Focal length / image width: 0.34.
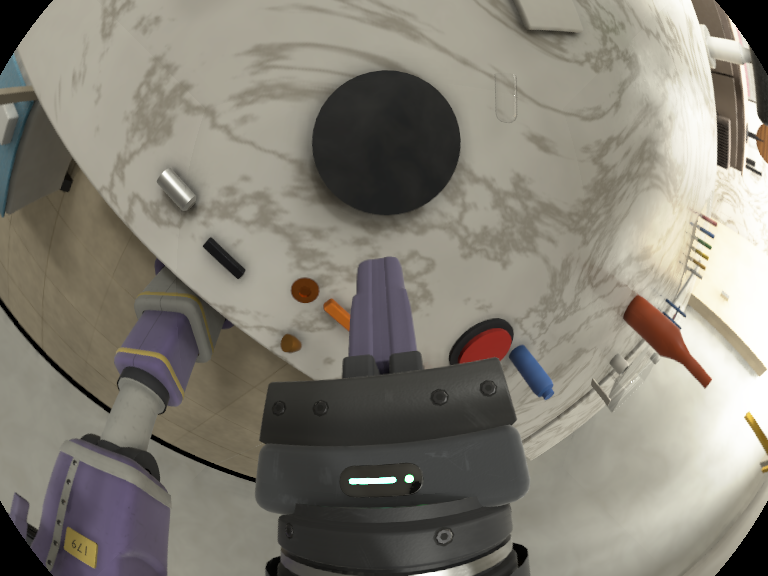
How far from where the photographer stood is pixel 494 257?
35.7 cm

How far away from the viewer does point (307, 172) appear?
24.7 cm

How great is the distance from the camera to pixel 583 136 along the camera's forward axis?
0.906 feet

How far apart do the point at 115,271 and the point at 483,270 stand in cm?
176.2

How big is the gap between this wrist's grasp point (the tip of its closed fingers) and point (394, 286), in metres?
0.024

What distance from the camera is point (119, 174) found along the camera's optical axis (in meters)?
0.177

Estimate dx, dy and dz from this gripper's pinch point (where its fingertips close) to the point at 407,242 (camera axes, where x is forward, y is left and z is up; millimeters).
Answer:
(186, -30, 47)

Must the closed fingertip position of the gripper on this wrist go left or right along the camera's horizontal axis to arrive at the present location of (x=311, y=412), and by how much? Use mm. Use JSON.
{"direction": "left", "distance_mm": 18}

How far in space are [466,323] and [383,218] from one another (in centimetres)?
22.8

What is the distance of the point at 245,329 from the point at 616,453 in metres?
3.046

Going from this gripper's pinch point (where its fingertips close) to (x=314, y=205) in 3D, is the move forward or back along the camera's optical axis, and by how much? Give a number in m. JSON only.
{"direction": "forward", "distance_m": 0.138}

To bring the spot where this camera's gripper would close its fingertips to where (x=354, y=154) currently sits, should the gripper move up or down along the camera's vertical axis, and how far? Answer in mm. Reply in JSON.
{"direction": "up", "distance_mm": 116}

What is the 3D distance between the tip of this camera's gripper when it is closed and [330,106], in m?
0.175

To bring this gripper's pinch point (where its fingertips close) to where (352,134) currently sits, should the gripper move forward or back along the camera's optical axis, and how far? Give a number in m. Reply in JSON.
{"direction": "forward", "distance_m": 0.084}

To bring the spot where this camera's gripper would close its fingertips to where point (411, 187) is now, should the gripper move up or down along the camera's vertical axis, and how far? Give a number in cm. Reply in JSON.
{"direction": "up", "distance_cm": 9.4}

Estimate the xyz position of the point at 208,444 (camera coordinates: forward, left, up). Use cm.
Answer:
(194.6, 178.8, -159.5)

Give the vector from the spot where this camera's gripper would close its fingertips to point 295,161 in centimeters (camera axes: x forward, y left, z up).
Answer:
(10.8, 8.8, 12.0)

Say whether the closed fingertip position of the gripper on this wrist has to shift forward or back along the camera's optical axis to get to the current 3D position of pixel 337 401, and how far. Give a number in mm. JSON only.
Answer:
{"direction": "back", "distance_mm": 64}

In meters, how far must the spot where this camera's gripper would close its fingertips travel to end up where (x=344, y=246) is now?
0.181

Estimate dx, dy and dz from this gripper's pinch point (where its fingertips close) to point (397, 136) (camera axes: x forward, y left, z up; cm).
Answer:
(9.2, -1.4, 13.5)
